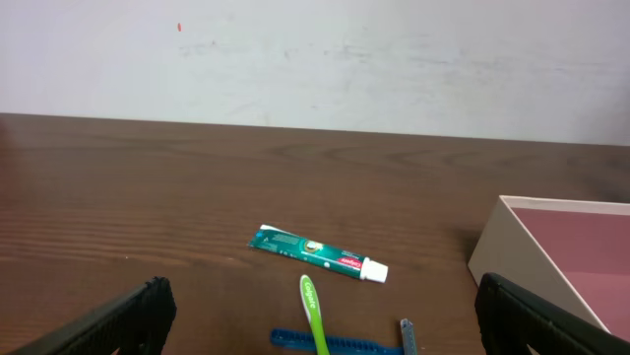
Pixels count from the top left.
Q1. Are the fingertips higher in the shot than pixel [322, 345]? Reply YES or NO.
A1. YES

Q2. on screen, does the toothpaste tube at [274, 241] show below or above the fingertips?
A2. above

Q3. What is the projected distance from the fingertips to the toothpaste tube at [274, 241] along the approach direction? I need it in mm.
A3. about 200 mm

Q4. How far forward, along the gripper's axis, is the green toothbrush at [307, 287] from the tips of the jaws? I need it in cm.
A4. about 13.9 cm

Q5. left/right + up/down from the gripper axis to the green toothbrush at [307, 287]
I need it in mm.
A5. 8 mm to the left, 136 mm down

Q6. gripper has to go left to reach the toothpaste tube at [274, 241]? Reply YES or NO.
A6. YES

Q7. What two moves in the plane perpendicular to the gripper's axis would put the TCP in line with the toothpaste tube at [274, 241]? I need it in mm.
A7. 44 mm to the left, 133 mm down

